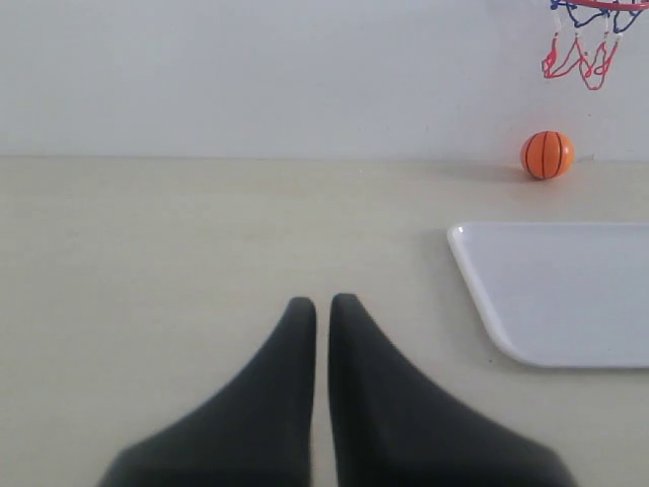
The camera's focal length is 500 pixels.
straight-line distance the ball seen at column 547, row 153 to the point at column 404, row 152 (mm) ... 181
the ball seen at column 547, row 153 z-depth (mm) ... 632
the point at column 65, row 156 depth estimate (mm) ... 702
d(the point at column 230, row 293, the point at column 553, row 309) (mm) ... 276
